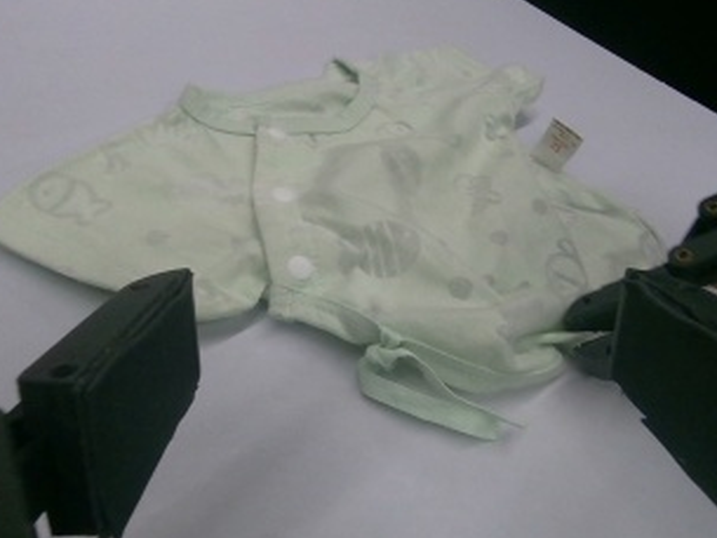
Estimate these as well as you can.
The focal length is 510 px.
How far is the spot at (222,186) to the small label @ (558,144)?
179 mm or so.
Could you check which is nearer to the camera, the spot at (55,158) or the spot at (280,118)?
That's the spot at (55,158).
What's the camera's distance to the small label @ (558,144)?
Around 276 mm.
I want to know how far the spot at (440,435) is from the camera.
167 mm, roughly.
depth from camera for the spot at (652,525)
Approximately 166 mm.
Going by depth from the camera, is the spot at (445,76) the nearer one relative to the spot at (222,186)?
No
How far does the camera sit from the spot at (694,463)?
I'd say 77 mm.
